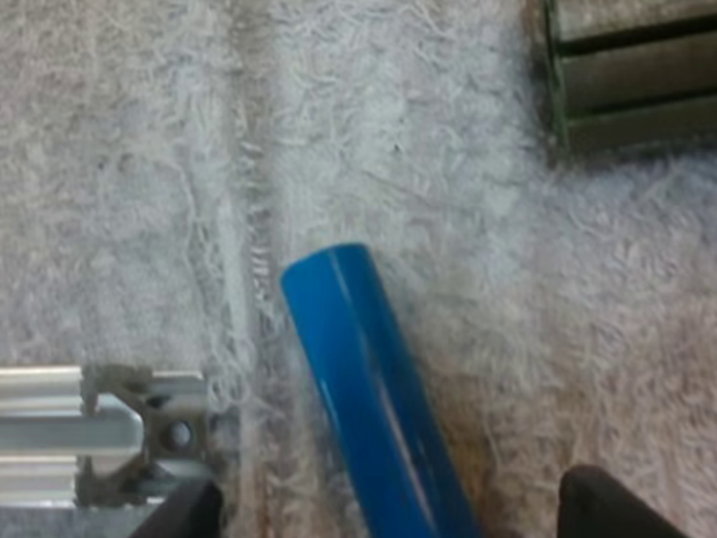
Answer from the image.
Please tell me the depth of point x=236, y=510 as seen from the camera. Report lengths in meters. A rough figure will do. 0.15 m
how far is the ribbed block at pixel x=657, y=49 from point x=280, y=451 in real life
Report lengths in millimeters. 95 mm
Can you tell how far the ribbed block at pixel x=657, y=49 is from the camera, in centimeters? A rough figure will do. 12 cm
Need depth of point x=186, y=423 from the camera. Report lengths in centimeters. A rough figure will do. 15 cm
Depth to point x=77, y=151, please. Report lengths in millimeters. 179 mm
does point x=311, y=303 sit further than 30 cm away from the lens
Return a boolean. false
